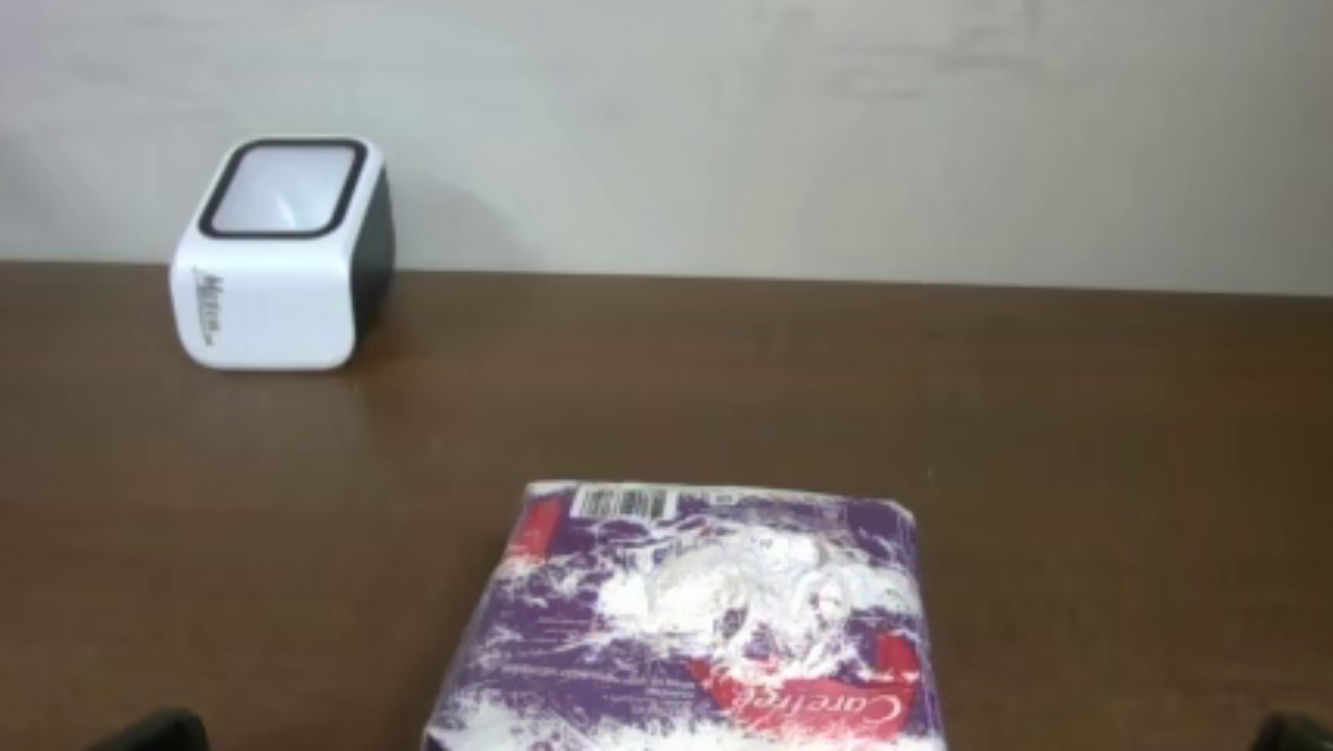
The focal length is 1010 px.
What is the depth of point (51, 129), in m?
0.608
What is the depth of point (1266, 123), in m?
0.570
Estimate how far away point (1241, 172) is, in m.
0.585
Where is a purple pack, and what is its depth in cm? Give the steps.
Position in the image: (683, 749)
Edges: (447, 682), (938, 710)
Apparent span = sqrt((938 - 447)^2 + (710 - 682)^2) = 492 px
True span: about 12.3 cm
Depth = focal length * true span / apparent span = 1010 * 12.3 / 492 = 25.2 cm
